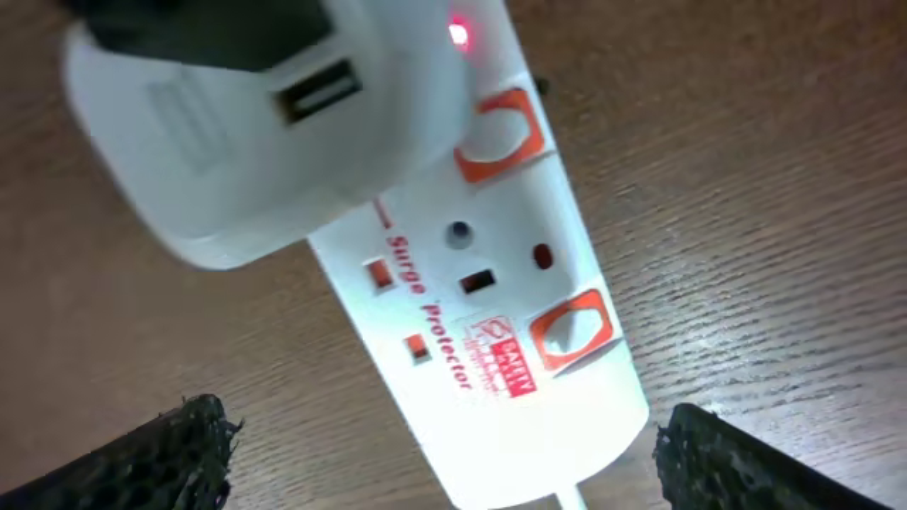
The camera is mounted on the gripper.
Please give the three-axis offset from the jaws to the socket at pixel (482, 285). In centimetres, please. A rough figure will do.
right by 1, up by 2, forward by 3
